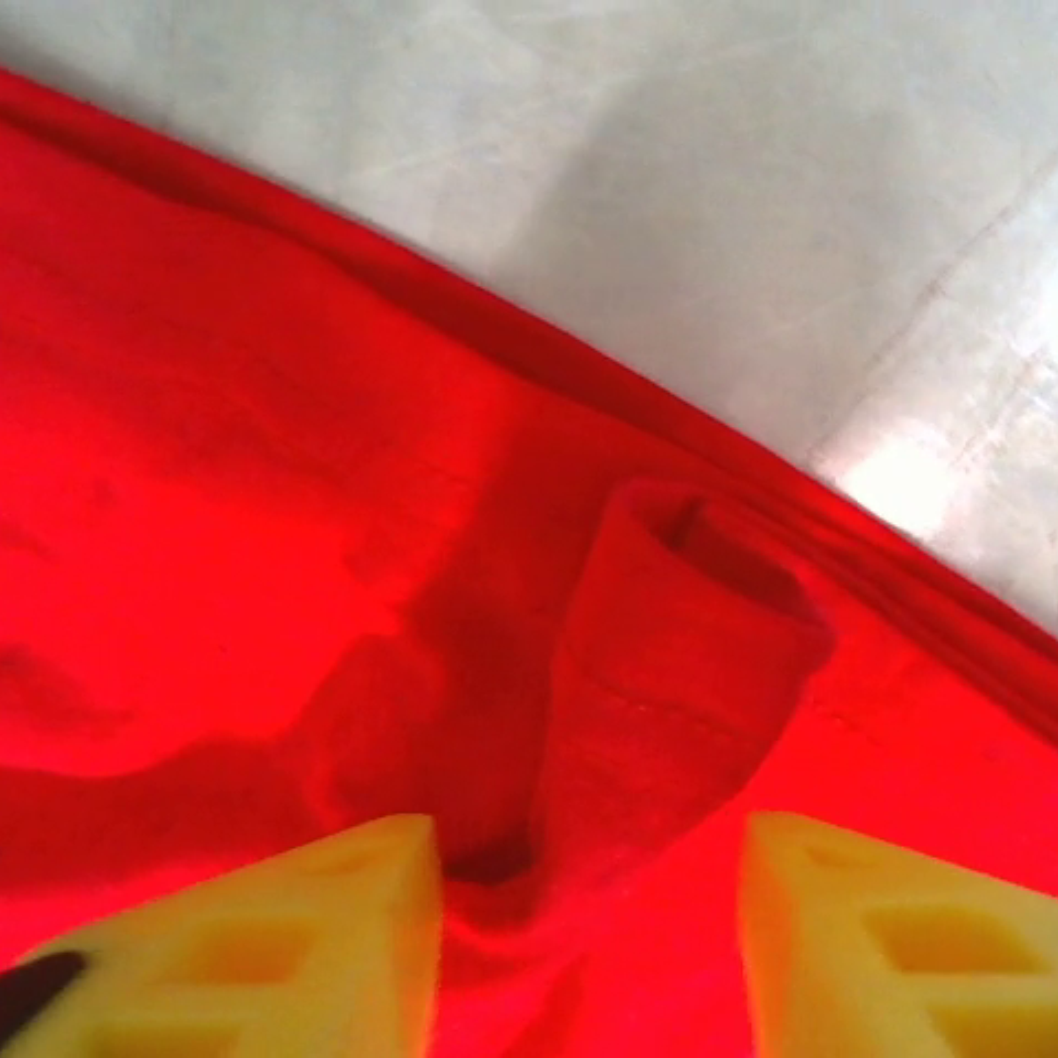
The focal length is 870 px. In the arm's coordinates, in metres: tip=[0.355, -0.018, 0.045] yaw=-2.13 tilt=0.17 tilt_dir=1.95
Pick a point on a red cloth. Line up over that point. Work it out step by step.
Red cloth: at (278, 541)
Spot straight below the gripper: (594, 793)
Error right in the picture ≈ -0.039 m
Error up in the picture ≈ 0.023 m
Picture right, in the arm's axes = (cos(yaw), sin(yaw)) = (cos(-2.13), sin(-2.13)) = (-0.531, -0.848)
Picture up, in the arm's axes = (-sin(yaw), cos(yaw)) = (0.848, -0.531)
Move = error right × picture right + error up × picture up = -0.039 × (-0.531, -0.848) + 0.023 × (0.848, -0.531) = (0.040, 0.021) m
Target = tip + move = (0.355, -0.018) + (0.040, 0.021) = (0.395, 0.003) m
Distance to move = √(0.040² + 0.021²) = 0.045 m
Already lined up (within 0.02 m)? 0.045 ≥ 0.02, so no
